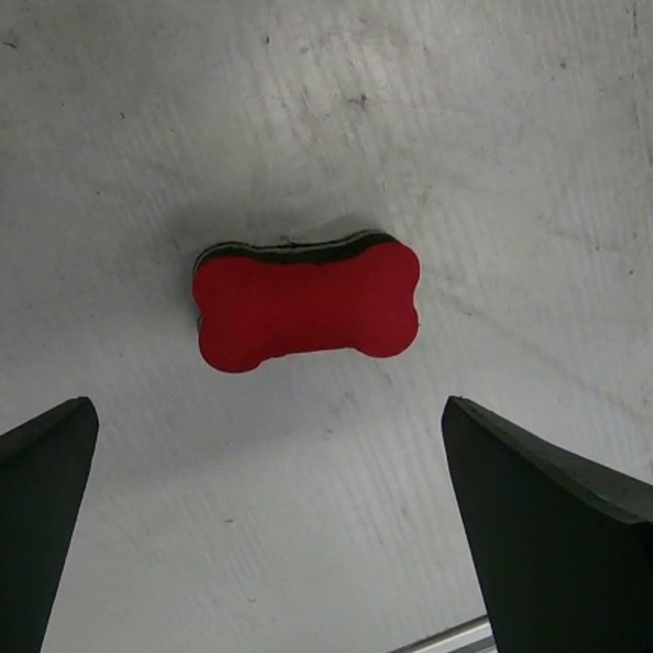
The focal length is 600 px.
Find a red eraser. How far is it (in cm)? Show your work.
Location: (306, 302)
Endpoints: (198, 311), (415, 288)
Apparent span = √((415 − 198)² + (311 − 288)²) = 218 px
Real span ≈ 6.9 cm
Depth = focal length × real span / apparent span = 600 × 6.9 / 218 = 19.0 cm
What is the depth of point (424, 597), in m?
0.27
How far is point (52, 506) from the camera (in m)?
0.12
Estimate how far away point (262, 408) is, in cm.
22.1
